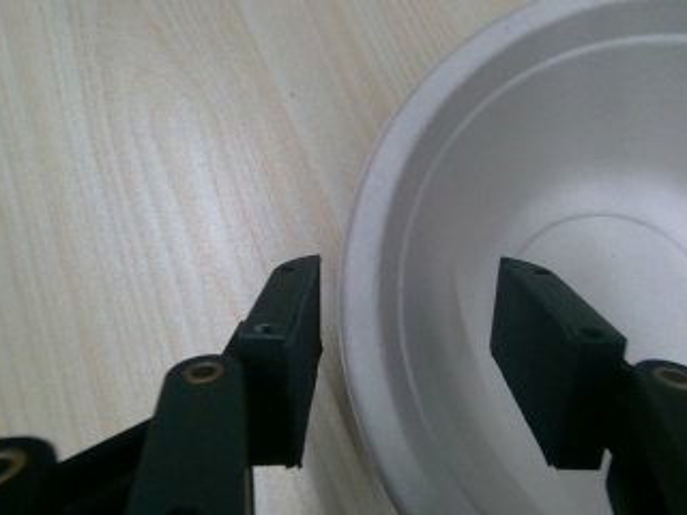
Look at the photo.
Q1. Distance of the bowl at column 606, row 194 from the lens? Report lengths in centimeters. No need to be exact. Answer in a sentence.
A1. The estimated depth of the bowl at column 606, row 194 from the camera is 12 cm.

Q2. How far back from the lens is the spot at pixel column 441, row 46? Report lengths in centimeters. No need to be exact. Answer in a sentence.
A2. The camera is separated from the spot at pixel column 441, row 46 by 14 cm.

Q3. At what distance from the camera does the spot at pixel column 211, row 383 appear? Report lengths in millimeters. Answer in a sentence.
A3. The range from the camera to the spot at pixel column 211, row 383 is 62 mm.

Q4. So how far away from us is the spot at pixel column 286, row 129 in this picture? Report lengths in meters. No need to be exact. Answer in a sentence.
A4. The camera sees the spot at pixel column 286, row 129 at a depth of 0.14 m.

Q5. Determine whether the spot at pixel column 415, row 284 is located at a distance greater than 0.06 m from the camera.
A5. yes

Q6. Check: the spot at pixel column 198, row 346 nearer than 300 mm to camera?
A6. yes

